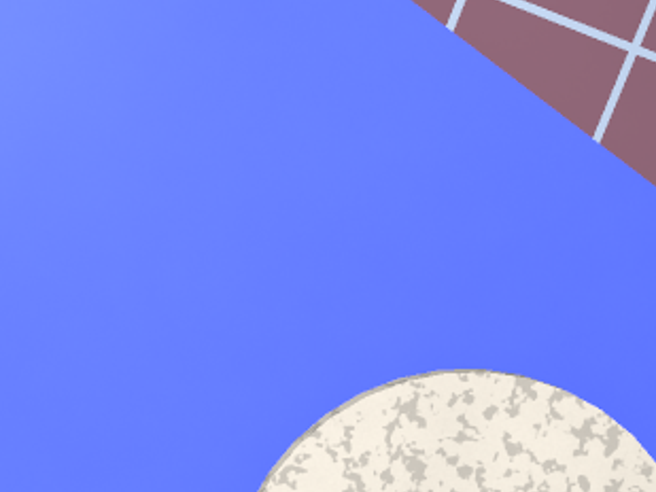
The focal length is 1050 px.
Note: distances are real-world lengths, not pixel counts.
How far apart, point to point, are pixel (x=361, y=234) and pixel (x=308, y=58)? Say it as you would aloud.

Thirty-eight millimetres

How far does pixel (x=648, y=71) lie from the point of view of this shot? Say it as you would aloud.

Two hundred thirty-seven millimetres

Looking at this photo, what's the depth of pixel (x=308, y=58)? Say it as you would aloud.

Two hundred twenty-one millimetres

